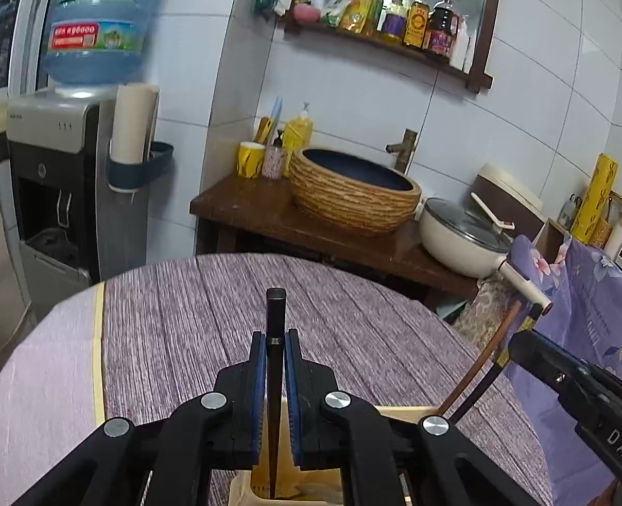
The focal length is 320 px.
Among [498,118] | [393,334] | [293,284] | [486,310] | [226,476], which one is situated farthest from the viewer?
[498,118]

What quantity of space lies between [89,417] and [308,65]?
112.7cm

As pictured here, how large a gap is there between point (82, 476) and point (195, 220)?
0.863 meters

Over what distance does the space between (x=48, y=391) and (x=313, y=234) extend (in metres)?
0.629

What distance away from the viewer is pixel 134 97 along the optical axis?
49.0 cm

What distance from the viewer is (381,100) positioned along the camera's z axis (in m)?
0.996

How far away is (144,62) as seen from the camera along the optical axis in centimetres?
64.0

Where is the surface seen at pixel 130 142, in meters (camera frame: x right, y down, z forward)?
(-0.362, -0.229, 0.540)

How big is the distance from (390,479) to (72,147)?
0.696m

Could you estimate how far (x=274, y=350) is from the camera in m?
0.115

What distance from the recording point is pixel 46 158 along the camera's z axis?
49.3 cm

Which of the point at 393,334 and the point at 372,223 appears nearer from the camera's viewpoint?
the point at 393,334

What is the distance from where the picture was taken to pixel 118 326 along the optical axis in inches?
13.83

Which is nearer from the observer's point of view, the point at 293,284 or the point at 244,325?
the point at 244,325

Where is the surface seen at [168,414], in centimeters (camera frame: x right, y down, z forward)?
(-14.8, 17.4, 28.2)

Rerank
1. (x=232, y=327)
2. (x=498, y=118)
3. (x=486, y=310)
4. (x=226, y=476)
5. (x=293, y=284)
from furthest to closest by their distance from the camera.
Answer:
(x=498, y=118), (x=486, y=310), (x=293, y=284), (x=232, y=327), (x=226, y=476)

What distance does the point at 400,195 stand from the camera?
2.449 ft

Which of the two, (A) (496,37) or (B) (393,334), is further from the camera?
(A) (496,37)

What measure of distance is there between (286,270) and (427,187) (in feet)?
2.532

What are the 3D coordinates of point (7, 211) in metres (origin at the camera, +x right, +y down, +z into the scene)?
(-0.815, -0.121, 0.554)

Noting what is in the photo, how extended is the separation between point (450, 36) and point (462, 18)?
108mm

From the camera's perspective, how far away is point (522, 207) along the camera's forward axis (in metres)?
0.847

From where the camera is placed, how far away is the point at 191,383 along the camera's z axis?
32.4 centimetres
